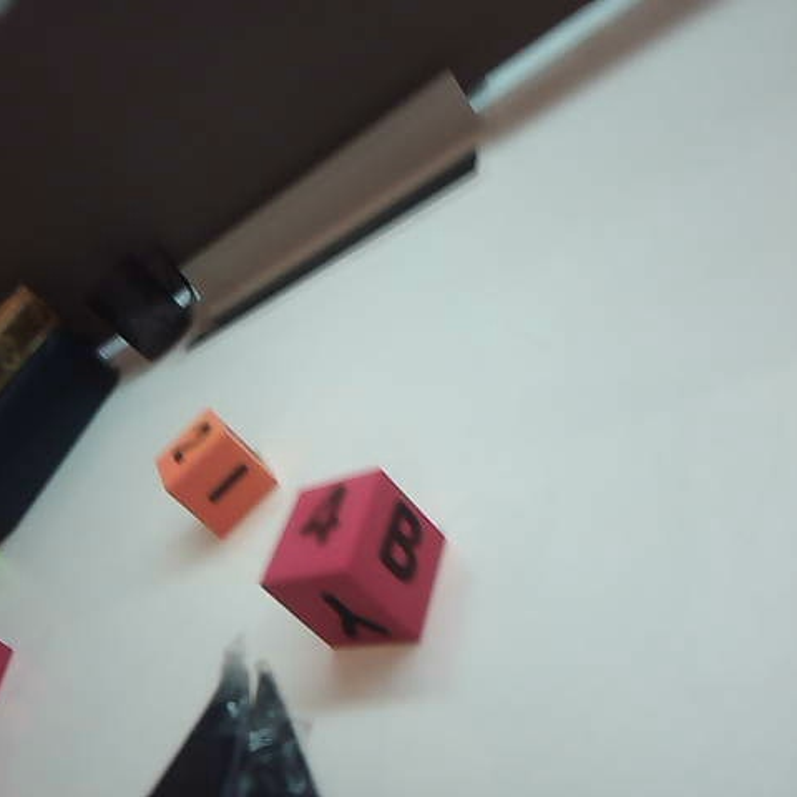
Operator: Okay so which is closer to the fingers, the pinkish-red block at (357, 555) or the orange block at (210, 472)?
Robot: pinkish-red block
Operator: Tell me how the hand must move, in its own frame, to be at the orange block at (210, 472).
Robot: left: 6.5 cm, then down: 19.7 cm, then forward: 30.3 cm
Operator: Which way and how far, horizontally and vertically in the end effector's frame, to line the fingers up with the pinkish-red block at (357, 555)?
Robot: right: 2.0 cm, then down: 12.5 cm
